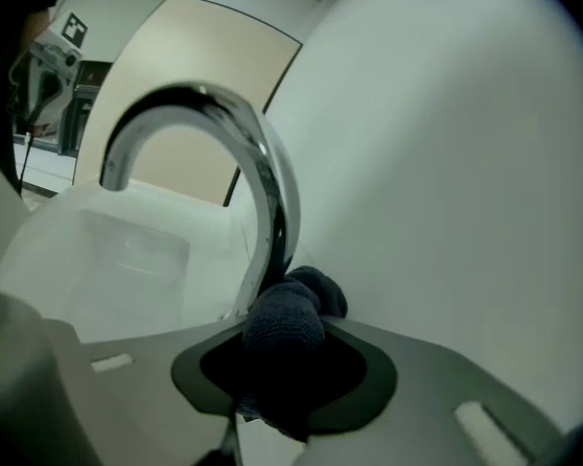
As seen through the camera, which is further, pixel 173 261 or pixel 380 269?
pixel 173 261

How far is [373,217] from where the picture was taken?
0.122 meters

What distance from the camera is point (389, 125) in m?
0.123

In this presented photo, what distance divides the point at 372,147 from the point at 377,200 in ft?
0.195

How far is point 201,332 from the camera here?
67 mm

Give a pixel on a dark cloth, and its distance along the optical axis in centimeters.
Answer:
(282,333), 6.4 centimeters

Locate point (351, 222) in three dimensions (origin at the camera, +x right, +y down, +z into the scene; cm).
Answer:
(5.5, -1.0, 14.0)

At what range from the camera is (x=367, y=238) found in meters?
0.122

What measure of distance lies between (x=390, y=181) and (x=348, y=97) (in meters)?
0.173

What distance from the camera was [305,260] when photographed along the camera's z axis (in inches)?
7.13

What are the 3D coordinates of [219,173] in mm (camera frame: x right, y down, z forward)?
(-373, -312, 756)

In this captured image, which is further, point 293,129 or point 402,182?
point 293,129

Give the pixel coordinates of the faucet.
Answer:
(259, 171)

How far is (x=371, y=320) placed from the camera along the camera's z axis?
0.323 feet

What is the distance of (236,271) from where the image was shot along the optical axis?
1.082 feet

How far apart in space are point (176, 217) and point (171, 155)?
48.1 cm

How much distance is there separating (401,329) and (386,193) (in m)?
0.100

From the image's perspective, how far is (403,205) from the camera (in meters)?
0.102

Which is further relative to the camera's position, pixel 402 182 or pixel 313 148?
pixel 313 148
